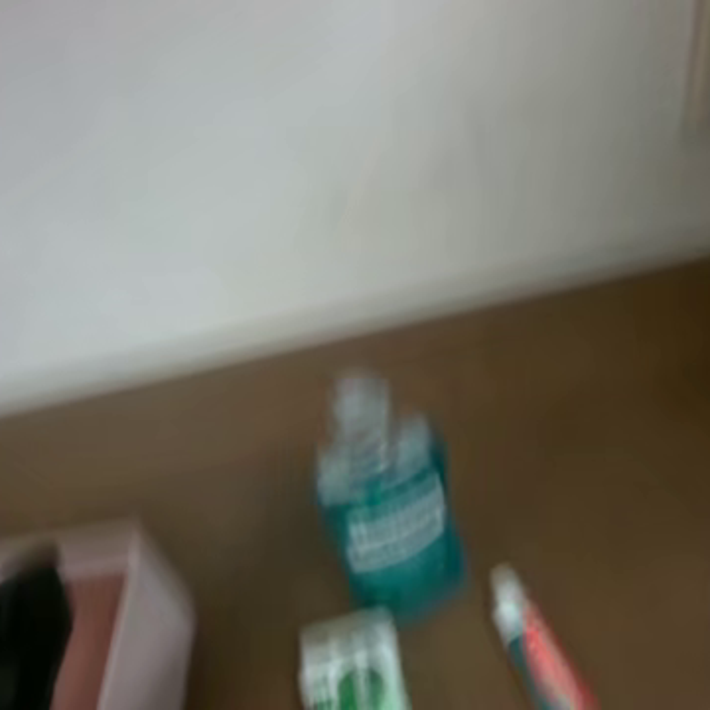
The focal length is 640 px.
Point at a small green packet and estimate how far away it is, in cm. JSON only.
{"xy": [352, 669], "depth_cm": 36.4}
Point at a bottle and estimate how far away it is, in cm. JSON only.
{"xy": [383, 462], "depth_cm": 33.2}
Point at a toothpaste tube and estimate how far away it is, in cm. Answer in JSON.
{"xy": [513, 622], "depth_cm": 37.9}
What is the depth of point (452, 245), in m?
0.633
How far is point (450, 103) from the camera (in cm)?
54.4
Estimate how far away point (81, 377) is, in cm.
67.2
